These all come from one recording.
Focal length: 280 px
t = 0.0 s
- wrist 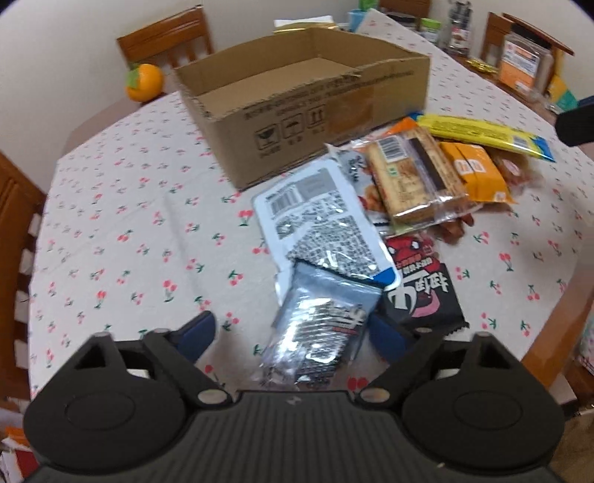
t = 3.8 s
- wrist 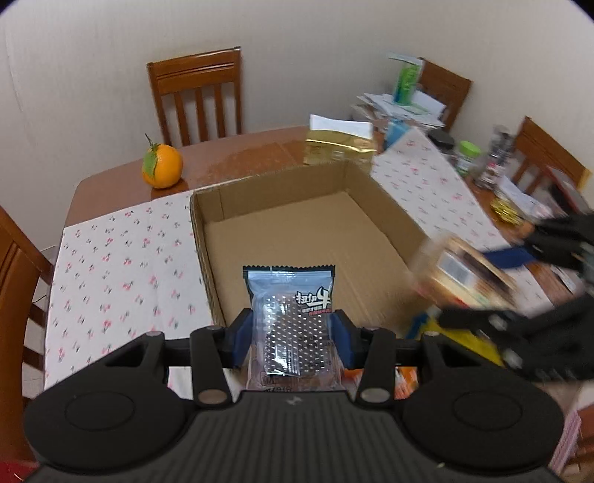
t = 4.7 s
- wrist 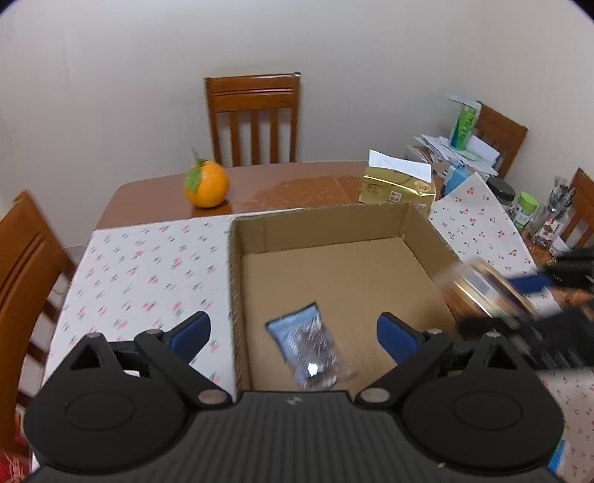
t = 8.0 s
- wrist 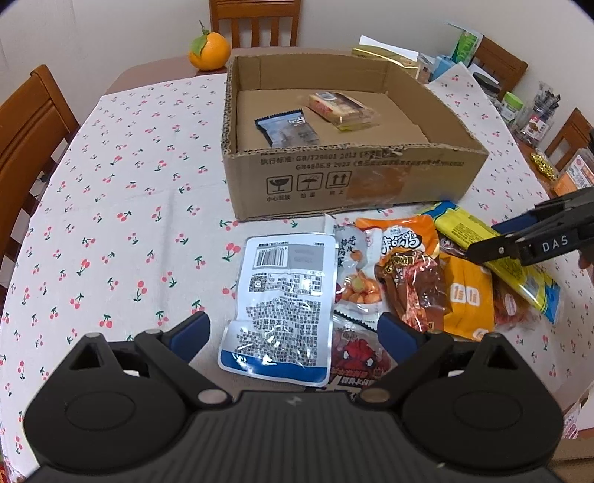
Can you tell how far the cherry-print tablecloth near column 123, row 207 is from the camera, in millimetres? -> 243 mm.
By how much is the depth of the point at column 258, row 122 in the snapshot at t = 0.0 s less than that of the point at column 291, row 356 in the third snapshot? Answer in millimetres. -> 52 mm.
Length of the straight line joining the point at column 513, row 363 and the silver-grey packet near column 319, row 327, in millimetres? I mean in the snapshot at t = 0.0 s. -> 102 mm.
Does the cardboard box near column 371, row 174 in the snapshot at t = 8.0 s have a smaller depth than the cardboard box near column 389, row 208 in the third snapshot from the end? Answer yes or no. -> Yes.
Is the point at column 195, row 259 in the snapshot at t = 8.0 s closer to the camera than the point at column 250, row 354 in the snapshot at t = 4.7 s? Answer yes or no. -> Yes.
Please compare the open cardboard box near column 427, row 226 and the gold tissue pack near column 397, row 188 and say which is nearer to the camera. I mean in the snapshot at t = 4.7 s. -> The open cardboard box.
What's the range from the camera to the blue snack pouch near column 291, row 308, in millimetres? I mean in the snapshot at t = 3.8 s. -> 152 mm.
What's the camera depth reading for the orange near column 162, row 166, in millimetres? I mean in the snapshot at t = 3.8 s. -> 422 mm.
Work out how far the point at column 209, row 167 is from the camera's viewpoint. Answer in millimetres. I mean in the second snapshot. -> 513 mm.
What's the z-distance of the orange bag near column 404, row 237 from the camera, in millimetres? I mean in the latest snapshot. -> 232 mm.
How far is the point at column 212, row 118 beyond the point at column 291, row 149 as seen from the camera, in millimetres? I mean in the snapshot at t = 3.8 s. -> 517 mm.
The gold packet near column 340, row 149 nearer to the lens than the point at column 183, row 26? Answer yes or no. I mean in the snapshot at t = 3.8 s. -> Yes.
